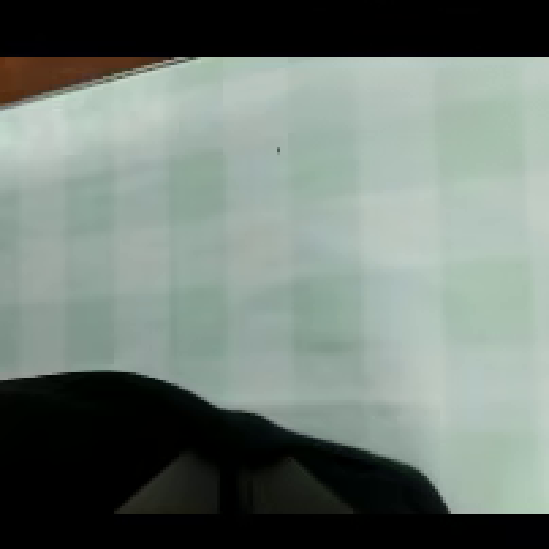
(1) the depth at pixel <183, 379>?
Solution: 374 mm
(2) Depth reading at pixel <156, 259>?
Solution: 398 mm
(3) what's the real distance pixel <517, 188> to pixel <23, 226>
Solution: 321 mm
(4) Which of pixel <23, 226> and pixel <517, 188> is at the greater distance from the camera?
Solution: pixel <23, 226>
(5) Would you say pixel <303, 379> lies more than 200 mm from where the camera is? Yes or no?
Solution: yes
(6) Please tell me the depth of pixel <210, 368> as seen from the camera.
Solution: 368 mm
